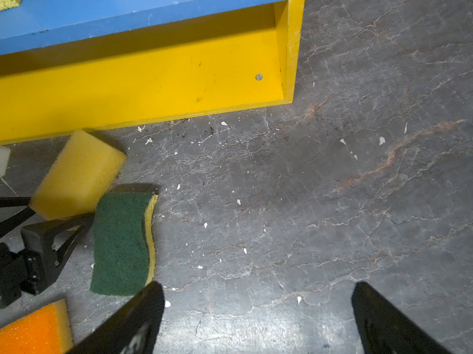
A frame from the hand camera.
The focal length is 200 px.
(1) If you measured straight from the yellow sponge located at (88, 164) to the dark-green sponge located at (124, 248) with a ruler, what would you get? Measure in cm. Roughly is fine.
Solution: 12 centimetres
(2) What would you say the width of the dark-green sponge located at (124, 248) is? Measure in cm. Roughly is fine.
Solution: 7 centimetres
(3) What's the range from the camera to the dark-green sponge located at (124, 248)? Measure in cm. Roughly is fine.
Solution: 23 centimetres
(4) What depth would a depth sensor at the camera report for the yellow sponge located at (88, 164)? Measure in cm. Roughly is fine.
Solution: 26 centimetres
